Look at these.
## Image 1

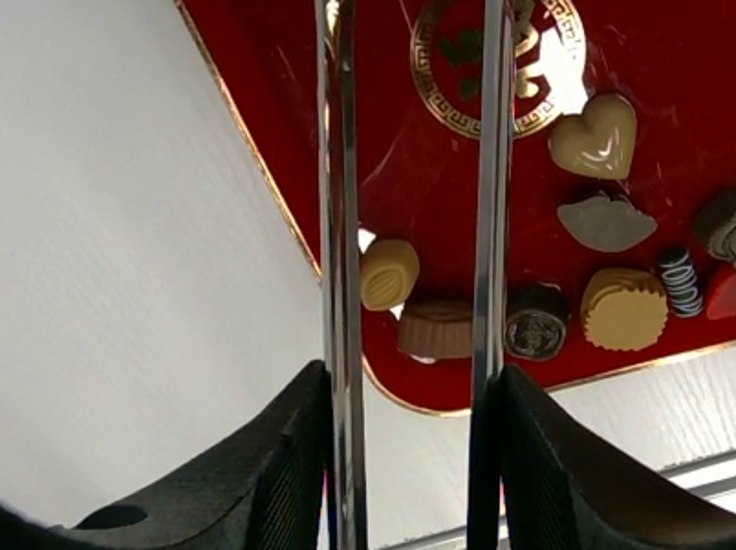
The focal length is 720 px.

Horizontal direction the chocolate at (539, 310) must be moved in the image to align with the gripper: left.
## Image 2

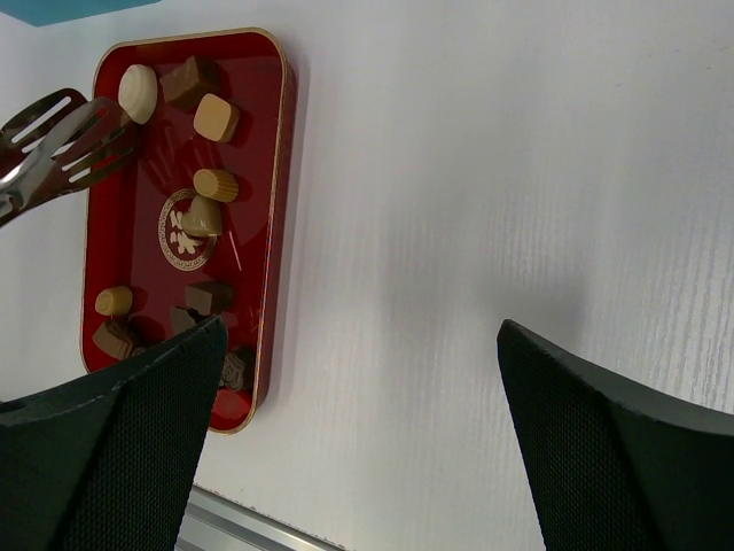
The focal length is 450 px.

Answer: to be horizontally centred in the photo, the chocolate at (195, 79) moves right.
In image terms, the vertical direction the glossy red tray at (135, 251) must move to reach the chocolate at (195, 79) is up.
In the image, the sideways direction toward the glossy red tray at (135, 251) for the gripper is left.
